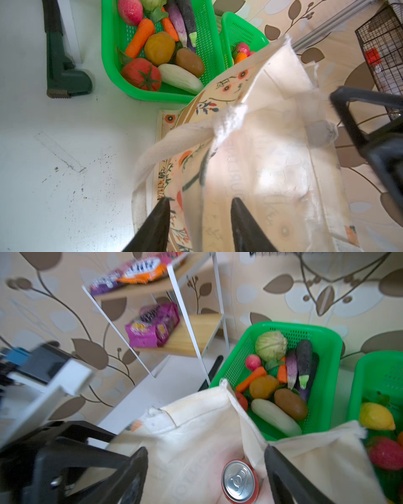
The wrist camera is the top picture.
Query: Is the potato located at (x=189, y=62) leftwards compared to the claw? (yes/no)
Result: Yes.
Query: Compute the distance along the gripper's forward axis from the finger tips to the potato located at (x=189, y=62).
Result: 33.0 cm.
